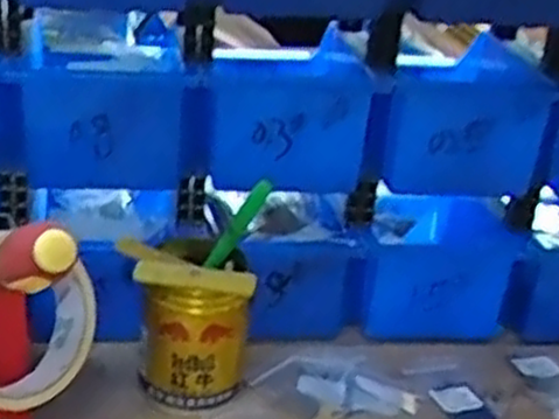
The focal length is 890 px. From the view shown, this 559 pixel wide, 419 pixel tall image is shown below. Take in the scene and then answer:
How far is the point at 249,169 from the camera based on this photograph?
0.553m

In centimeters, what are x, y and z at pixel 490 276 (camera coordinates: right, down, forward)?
(14.5, 4.6, 62.6)

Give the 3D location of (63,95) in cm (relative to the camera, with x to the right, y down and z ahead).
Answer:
(-12.3, -6.6, 50.6)

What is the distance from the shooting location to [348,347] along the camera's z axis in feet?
2.000

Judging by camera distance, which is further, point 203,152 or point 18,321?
point 203,152

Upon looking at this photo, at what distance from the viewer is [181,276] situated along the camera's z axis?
0.490m

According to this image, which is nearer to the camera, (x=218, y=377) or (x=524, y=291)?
(x=218, y=377)

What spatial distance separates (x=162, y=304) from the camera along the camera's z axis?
50.4 centimetres

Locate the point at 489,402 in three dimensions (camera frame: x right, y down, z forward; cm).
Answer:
(13.4, 12.4, 58.2)

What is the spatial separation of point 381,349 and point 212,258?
14.5cm

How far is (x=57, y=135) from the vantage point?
1.727 feet

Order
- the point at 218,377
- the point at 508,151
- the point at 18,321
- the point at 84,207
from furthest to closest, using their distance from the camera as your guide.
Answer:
the point at 84,207 → the point at 508,151 → the point at 218,377 → the point at 18,321

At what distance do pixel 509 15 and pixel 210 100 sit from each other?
0.698ft

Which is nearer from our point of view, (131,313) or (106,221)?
(131,313)

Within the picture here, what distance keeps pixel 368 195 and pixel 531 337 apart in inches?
6.31

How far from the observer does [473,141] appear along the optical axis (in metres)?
0.584

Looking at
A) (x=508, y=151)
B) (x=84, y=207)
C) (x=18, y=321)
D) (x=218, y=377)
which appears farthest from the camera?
(x=84, y=207)

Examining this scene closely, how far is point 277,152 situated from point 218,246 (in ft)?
0.223

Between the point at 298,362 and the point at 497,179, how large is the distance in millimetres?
175

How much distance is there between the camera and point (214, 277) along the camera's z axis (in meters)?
0.490

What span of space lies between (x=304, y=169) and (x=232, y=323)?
0.109 meters

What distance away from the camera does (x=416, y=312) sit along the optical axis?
0.626 metres

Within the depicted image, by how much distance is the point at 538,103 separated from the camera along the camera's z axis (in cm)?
56.6
